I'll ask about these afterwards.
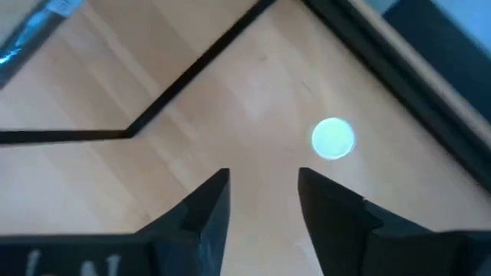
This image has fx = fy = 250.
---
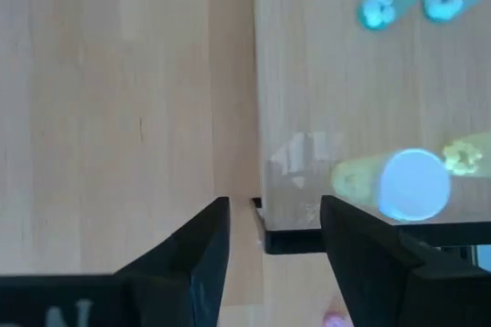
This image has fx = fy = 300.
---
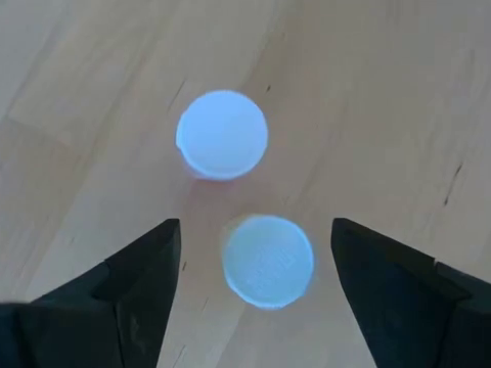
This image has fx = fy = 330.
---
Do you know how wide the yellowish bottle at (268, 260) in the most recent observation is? roughly 2.5 cm
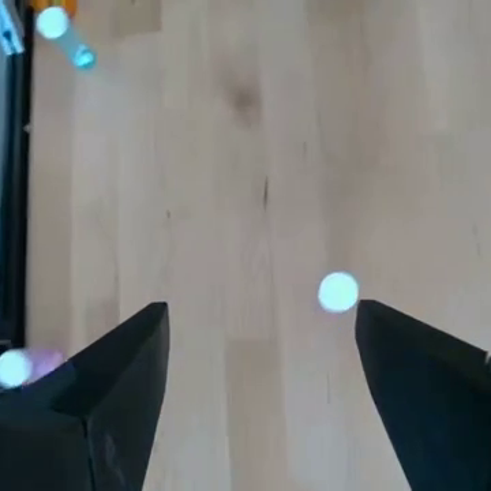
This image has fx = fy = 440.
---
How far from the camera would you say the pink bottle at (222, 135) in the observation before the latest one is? Depth: 9.4 cm.
